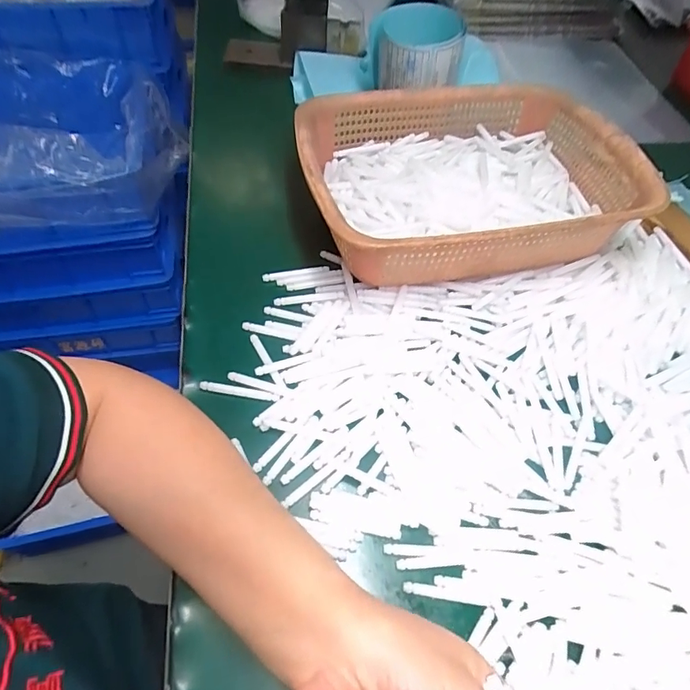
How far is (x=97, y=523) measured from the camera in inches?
35.40

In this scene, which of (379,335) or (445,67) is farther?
(445,67)

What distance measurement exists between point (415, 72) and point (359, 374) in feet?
1.033

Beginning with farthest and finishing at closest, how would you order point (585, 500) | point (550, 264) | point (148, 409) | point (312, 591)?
point (550, 264)
point (585, 500)
point (148, 409)
point (312, 591)

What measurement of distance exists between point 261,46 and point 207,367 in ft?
1.476

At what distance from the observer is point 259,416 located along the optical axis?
1.094 feet

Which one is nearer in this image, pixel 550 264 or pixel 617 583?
pixel 617 583

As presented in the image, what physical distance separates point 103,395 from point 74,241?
1.780 feet

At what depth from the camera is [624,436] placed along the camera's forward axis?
0.339m

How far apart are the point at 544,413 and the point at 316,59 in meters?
0.472

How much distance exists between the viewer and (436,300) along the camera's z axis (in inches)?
15.74

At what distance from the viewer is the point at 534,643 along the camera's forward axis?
0.881 ft

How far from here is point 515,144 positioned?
0.481 m

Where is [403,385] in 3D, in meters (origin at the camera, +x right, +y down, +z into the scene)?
(0.045, 0.031, 0.355)

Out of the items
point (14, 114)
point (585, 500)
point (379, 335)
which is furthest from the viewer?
point (14, 114)

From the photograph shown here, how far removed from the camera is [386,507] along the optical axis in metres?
0.304

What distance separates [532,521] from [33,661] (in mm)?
278

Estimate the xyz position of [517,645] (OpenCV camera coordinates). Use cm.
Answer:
(9.9, 17.3, 26.8)

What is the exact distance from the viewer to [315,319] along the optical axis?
0.382 m

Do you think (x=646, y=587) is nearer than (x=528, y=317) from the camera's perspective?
Yes

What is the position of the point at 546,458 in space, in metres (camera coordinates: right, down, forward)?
(0.144, 0.081, 0.332)

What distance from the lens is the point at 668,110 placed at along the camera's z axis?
66.7cm

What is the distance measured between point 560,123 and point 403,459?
37.6 centimetres
